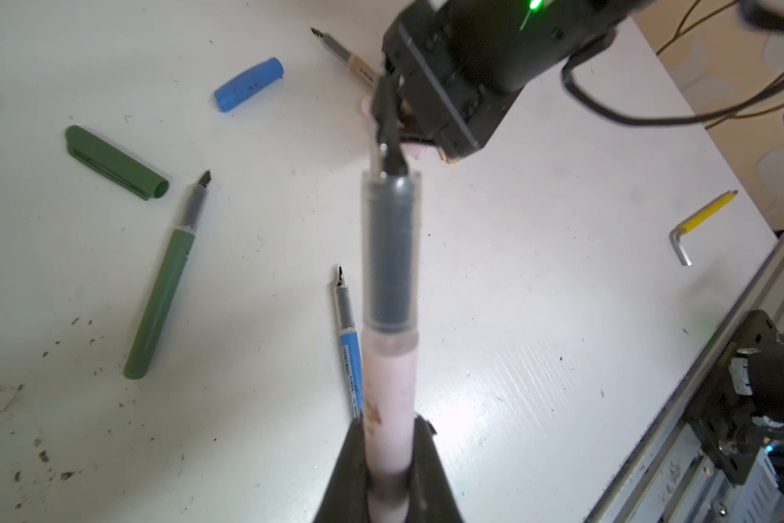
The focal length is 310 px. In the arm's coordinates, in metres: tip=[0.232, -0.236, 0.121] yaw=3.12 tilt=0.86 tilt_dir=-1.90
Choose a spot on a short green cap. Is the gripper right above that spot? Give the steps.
Short green cap: pixel (89, 149)
Spot straight below the gripper: (327, 409)
Error right in the picture ≈ -0.150 m
Error up in the picture ≈ 0.138 m
Picture right, in the arm's axes = (cos(yaw), sin(yaw)) = (cos(3.12), sin(3.12)) = (-1.000, 0.022)
Picture up, in the arm's axes = (-sin(yaw), cos(yaw)) = (-0.022, -1.000)
Move = error right × picture right + error up × picture up = -0.150 × (-1.000, 0.022) + 0.138 × (-0.022, -1.000) = (0.147, -0.141) m
New position = tip + move = (0.232, -0.236) + (0.147, -0.141) = (0.379, -0.377) m
Distance to move = √(0.147² + (-0.141)²) = 0.204 m
Lined up (within 0.02 m)? 0.204 ≥ 0.02, so no
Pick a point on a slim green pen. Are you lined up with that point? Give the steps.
Slim green pen: pixel (183, 234)
Spot straight below the gripper: (327, 409)
Error right in the picture ≈ -0.094 m
Error up in the picture ≈ 0.094 m
Picture right, in the arm's axes = (cos(yaw), sin(yaw)) = (cos(3.12), sin(3.12)) = (-1.000, 0.022)
Picture up, in the arm's axes = (-sin(yaw), cos(yaw)) = (-0.022, -1.000)
Move = error right × picture right + error up × picture up = -0.094 × (-1.000, 0.022) + 0.094 × (-0.022, -1.000) = (0.092, -0.096) m
New position = tip + move = (0.232, -0.236) + (0.092, -0.096) = (0.324, -0.332) m
Distance to move = √(0.092² + (-0.096)²) = 0.133 m
Lined up (within 0.02 m)? 0.133 ≥ 0.02, so no
